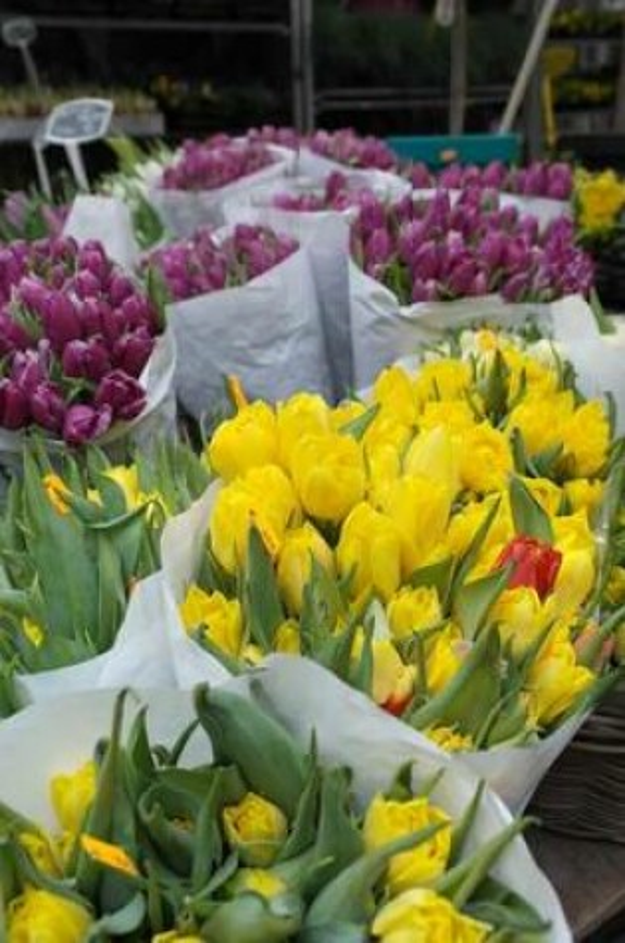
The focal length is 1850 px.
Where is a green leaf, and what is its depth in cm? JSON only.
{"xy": [260, 594], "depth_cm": 122.3}
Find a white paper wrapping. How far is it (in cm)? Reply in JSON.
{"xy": [205, 666], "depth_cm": 116.3}
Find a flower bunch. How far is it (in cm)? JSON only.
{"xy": [469, 251], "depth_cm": 196.9}
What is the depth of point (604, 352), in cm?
164.0
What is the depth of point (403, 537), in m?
1.26
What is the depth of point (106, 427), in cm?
168.0
